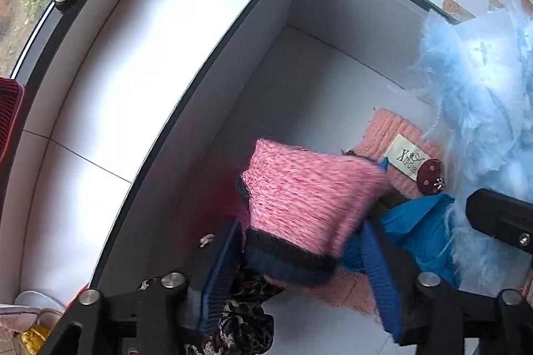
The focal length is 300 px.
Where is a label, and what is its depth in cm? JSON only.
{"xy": [398, 143], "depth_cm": 20.7}
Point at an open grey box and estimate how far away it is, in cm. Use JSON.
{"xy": [221, 52], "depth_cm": 12.1}
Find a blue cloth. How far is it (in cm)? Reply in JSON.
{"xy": [417, 224], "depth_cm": 18.2}
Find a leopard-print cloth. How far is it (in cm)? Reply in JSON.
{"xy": [236, 344], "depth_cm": 12.1}
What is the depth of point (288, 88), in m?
0.220
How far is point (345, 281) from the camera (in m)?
0.197
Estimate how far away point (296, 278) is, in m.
0.106
